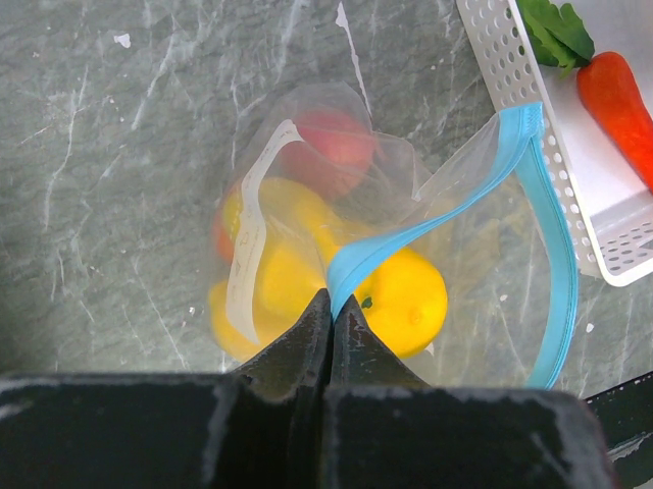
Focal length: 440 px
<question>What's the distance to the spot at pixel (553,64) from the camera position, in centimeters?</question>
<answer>38 cm</answer>
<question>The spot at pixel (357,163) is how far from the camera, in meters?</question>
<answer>0.39 m</answer>
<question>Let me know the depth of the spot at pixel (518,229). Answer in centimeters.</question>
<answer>42 cm</answer>
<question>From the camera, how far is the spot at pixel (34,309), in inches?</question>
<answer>14 in</answer>
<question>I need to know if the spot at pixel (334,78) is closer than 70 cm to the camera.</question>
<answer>Yes</answer>
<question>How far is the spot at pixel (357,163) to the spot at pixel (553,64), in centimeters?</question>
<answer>20 cm</answer>
